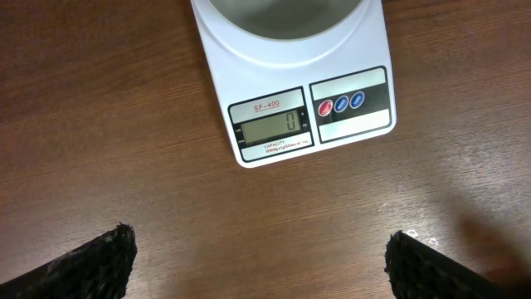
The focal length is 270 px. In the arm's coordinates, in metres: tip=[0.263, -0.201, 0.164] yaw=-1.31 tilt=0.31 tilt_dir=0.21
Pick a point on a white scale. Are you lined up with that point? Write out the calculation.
White scale: pixel (309, 105)
Going straight down, the gripper lands at: (262, 161)
Gap right in the image ≈ 0.042 m
Gap up in the image ≈ 0.051 m
Image right, in the arm's axes = (cos(yaw), sin(yaw)) = (cos(-1.31), sin(-1.31)) = (0.258, -0.966)
Image up, in the arm's axes = (-sin(yaw), cos(yaw)) = (0.966, 0.258)
Move = gap right × image right + gap up × image up = 0.042 × (0.258, -0.966) + 0.051 × (0.966, 0.258) = (0.060, -0.027) m
Target = tip + move = (0.263, -0.201) + (0.060, -0.027) = (0.323, -0.228) m
Length of the move = √(0.060² + (-0.027)²) = 0.066 m
Lined up (within 0.02 m)? 0.066 ≥ 0.02, so no
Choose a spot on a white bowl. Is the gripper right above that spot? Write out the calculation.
White bowl: pixel (282, 15)
Going straight down, the gripper lands at: (262, 161)
Gap right in the image ≈ 0.015 m
Gap up in the image ≈ 0.118 m
Image right, in the arm's axes = (cos(yaw), sin(yaw)) = (cos(-1.31), sin(-1.31)) = (0.258, -0.966)
Image up, in the arm's axes = (-sin(yaw), cos(yaw)) = (0.966, 0.258)
Move = gap right × image right + gap up × image up = 0.015 × (0.258, -0.966) + 0.118 × (0.966, 0.258) = (0.118, 0.016) m
Target = tip + move = (0.263, -0.201) + (0.118, 0.016) = (0.381, -0.185) m
Length of the move = √(0.118² + 0.016²) = 0.119 m
Lined up (within 0.02 m)? 0.119 ≥ 0.02, so no
